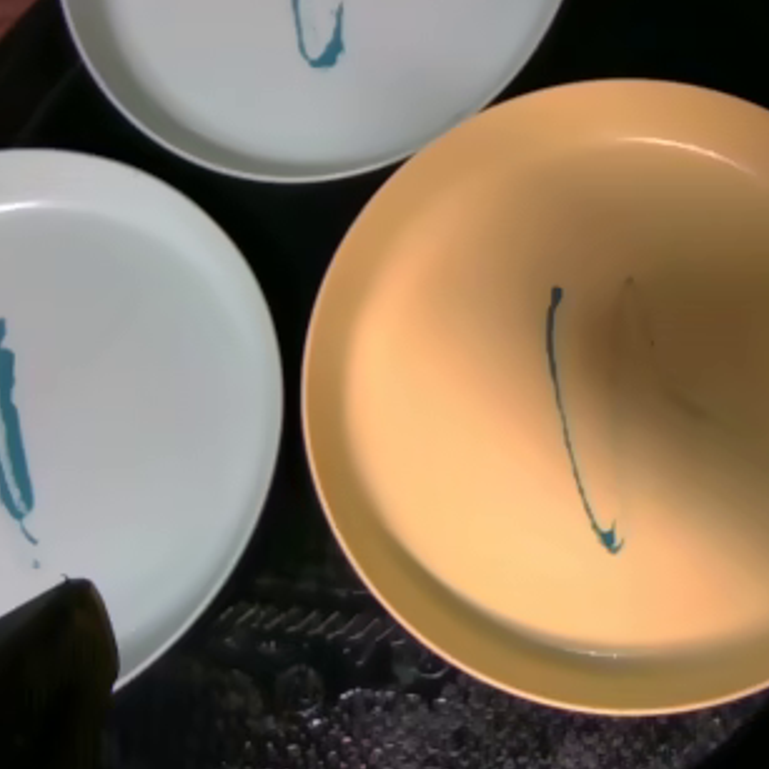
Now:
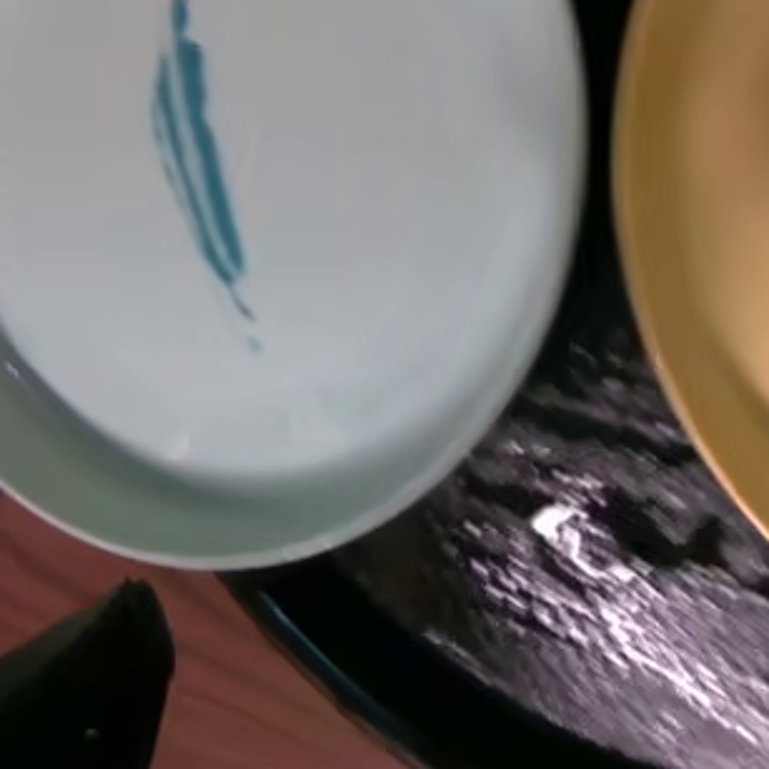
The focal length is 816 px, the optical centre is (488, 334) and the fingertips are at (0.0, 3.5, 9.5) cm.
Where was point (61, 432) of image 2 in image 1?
out of view
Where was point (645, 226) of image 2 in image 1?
[320, 447]
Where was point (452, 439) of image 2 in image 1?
[190, 614]
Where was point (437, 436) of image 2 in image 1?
[181, 615]
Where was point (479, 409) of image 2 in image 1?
[212, 589]
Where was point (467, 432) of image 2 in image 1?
[201, 606]
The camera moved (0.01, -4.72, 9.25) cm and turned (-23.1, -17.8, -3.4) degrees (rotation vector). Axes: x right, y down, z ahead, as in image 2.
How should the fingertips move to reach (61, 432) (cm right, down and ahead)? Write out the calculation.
Same point in image 1: out of view, so can't triangulate
Depth by eye ≈ 20.7 cm
Right of the camera = (x - centre x) × depth / focal length = (61 - 488) × 20.7 / 816 = -10.8 cm
Down from the camera = (y - centre y) × depth / focal length = (432 - 334) × 20.7 / 816 = 2.5 cm
Offset = (right, down, depth) - fingertips = (-10.8, 2.5, 20.7) - (0.0, 3.5, 9.5) = (-10.8, -1.0, 11.2) cm
Between the fingers? no
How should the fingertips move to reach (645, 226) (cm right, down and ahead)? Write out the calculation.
Same point in image 1: (320, 447)
Lens distortion: small
Without the rotation = (320, 447) rotated by (23.1, 17.8, 3.4) degrees = (582, 108)
Disparity in y = 108 - 226 = -118 px
Pixels from centre = 108 - 334 = -226 px
Depth = (focal length × move down - pixels from centre × move ahead) / disparity = (816 × (-4.72) - (-226) × 9.25) / (-118) = (-3851.52 - (-2090.5)) / (-118) = -1761.02 / (-118) = 14.9 cm
Right of the camera = (x - centre x) × depth / focal length = (645 - 488) × 14.9 / 816 = 2.9 cm
Down from the camera = (y - centre y) × depth / focal length = (226 - 334) × 14.9 / 816 = -2.0 cm
Offset = (right, down, depth) - fingertips = (2.9, -2.0, 14.9) - (0.0, 3.5, 9.5) = (2.9, -5.5, 5.4) cm
Between the fingers? no
